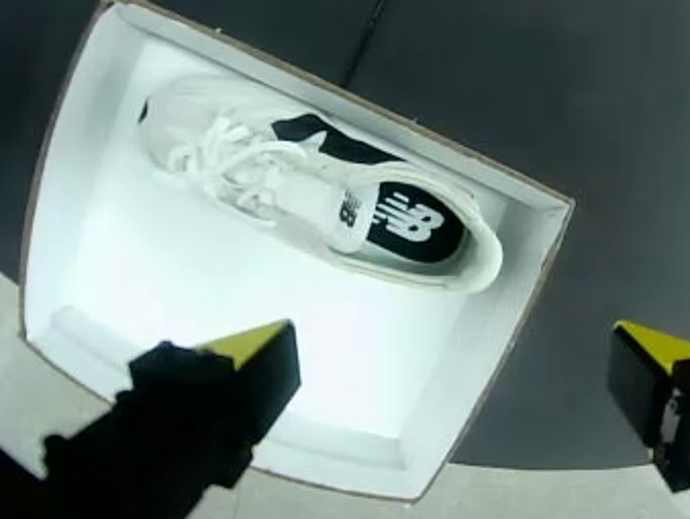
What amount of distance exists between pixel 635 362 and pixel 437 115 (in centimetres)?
31.2

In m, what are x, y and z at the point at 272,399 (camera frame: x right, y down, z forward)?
(-0.019, 0.035, 0.102)

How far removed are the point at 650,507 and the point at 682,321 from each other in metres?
2.137

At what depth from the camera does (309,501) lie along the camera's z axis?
1.438 metres

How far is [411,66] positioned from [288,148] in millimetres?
148

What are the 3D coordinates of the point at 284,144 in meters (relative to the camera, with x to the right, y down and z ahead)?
(-0.041, -0.073, 0.274)

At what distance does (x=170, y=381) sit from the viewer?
7.9cm

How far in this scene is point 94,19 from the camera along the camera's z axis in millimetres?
236

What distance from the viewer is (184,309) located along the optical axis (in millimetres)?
387

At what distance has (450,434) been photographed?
1.102 ft

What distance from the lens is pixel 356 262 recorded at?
0.980 ft

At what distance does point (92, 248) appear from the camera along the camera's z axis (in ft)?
1.218

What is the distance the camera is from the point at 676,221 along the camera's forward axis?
1.275 ft

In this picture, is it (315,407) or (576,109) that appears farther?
(315,407)

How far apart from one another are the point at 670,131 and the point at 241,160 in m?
0.440

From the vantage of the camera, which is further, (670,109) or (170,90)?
(670,109)

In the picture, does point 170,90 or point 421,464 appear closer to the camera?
point 170,90
